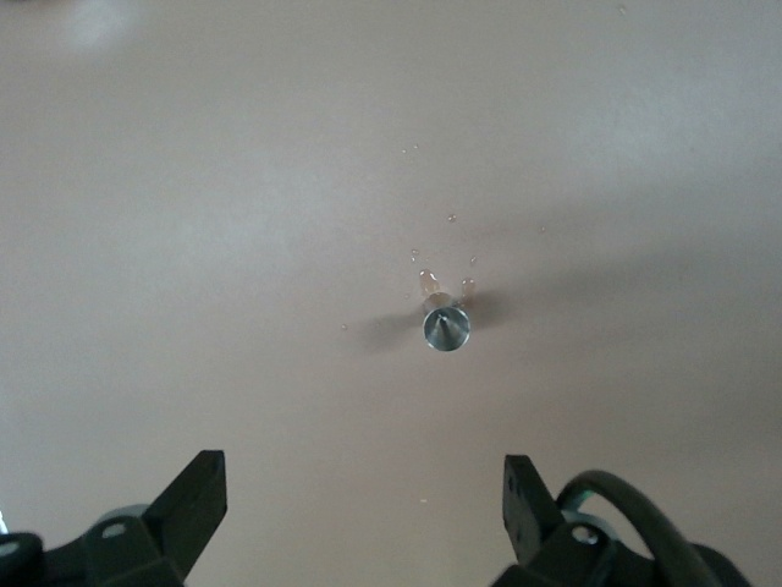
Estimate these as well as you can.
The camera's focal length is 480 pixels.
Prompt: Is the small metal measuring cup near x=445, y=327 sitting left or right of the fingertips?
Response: right

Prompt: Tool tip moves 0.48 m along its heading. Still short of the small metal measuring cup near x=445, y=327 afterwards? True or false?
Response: false

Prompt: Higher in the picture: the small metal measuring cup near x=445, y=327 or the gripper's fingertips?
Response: the small metal measuring cup near x=445, y=327

